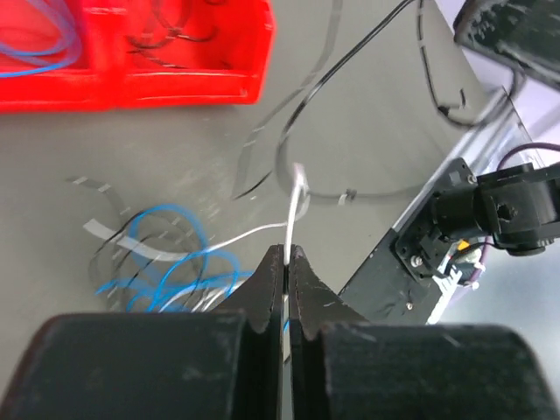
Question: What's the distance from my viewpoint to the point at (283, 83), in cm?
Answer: 36.0 cm

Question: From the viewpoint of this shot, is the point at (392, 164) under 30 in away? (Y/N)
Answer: Y

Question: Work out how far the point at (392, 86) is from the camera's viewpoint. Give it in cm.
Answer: 44.9 cm

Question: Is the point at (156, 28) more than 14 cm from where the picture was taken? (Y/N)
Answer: Y

